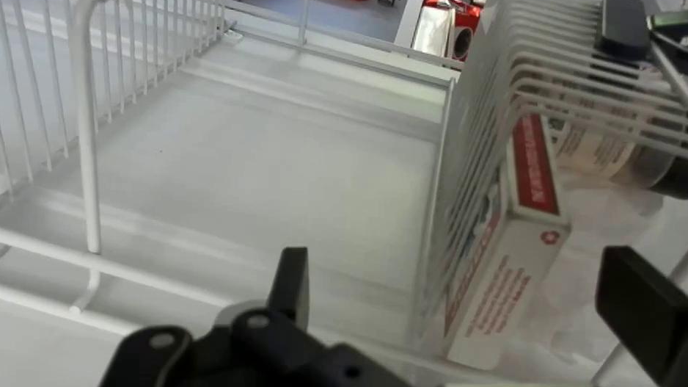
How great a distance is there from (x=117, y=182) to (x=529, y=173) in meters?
0.213

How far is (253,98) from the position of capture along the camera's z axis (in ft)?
1.248

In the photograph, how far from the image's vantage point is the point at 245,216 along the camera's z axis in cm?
28.5

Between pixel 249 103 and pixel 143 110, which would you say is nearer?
pixel 143 110

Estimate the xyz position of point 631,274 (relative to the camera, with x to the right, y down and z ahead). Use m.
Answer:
(0.075, 0.021, 0.139)

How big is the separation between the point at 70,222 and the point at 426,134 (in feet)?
0.774

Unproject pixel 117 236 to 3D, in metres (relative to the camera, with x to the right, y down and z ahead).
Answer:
(-0.107, 0.020, 0.256)

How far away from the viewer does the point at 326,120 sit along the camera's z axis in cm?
37.7

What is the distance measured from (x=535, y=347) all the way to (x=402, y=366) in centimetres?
6.8

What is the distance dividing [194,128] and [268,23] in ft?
0.548

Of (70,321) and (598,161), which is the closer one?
(70,321)

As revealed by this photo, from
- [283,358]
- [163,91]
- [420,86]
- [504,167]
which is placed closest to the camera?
[283,358]

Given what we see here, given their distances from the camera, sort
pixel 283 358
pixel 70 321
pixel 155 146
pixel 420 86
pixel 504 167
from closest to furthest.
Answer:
1. pixel 283 358
2. pixel 504 167
3. pixel 70 321
4. pixel 155 146
5. pixel 420 86

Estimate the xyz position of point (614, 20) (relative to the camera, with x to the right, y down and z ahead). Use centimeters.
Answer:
(11.6, -7.4, 23.0)

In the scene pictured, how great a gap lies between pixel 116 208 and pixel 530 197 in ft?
0.665

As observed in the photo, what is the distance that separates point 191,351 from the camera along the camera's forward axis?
107mm

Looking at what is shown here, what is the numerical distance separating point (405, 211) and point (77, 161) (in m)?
0.180

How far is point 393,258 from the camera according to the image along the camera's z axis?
0.281 m

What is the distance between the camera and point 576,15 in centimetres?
25.9

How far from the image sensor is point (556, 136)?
228 millimetres

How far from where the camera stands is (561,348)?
0.748 ft

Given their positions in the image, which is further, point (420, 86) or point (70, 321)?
point (420, 86)

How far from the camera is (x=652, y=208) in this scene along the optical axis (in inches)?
9.86
